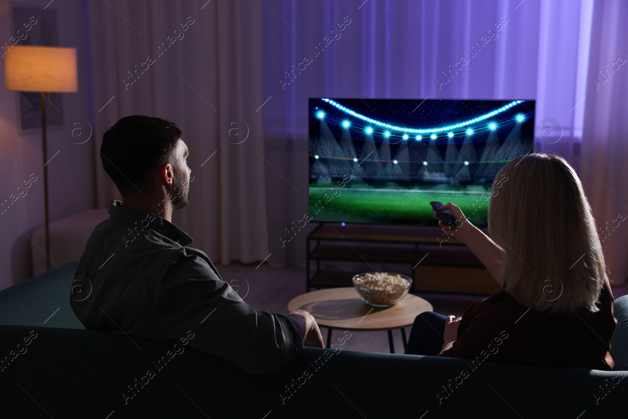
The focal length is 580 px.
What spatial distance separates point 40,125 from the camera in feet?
13.3

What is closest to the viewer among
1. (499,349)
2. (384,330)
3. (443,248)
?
(499,349)

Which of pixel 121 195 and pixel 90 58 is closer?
pixel 121 195

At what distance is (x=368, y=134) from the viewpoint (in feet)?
12.2

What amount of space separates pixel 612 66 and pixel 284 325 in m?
3.42

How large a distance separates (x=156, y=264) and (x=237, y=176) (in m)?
3.21

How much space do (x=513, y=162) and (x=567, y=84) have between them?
9.38 feet

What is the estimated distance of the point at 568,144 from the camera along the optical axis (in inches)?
157

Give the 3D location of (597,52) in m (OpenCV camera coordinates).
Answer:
(1.86, -1.03, 3.83)

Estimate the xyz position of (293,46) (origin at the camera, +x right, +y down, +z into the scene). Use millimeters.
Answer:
(-150, -1191, 4258)

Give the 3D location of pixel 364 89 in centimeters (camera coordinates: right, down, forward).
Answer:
(36, -86, 421)

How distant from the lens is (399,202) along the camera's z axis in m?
3.79

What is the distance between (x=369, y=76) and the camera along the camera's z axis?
419 cm

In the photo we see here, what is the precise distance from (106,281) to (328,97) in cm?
293

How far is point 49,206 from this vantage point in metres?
4.19

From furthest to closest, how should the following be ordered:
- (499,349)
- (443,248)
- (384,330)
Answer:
(443,248) > (384,330) > (499,349)

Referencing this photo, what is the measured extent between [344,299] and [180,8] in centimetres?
274

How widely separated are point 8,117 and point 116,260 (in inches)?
113

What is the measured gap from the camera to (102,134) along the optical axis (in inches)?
179

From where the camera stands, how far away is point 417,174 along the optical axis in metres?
3.73

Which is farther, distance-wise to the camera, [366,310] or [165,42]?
[165,42]

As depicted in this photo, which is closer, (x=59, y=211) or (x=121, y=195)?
(x=121, y=195)

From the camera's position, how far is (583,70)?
3947mm
